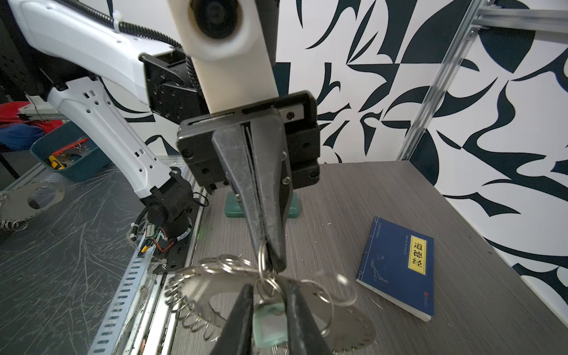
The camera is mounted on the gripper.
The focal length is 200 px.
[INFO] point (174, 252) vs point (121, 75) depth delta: 18.8 centimetres
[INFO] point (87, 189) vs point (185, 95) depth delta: 36.6 centimetres
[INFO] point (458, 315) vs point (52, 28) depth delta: 13.1 centimetres
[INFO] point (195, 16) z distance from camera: 8.0 centimetres
